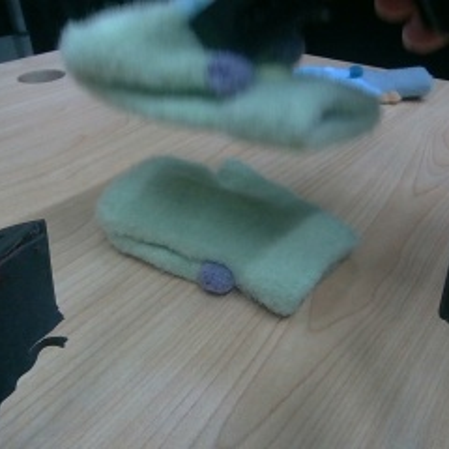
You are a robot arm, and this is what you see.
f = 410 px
Input: will need to grip the plain green mitten near (199, 219), how wide is it
Give it in cm. Reply in plain English.
Output: 10.9 cm, roughly.
Input: Give me the depth of the plain green mitten near (199, 219). Give it in cm. Reply in plain English.
Output: Somewhere near 18.5 cm.
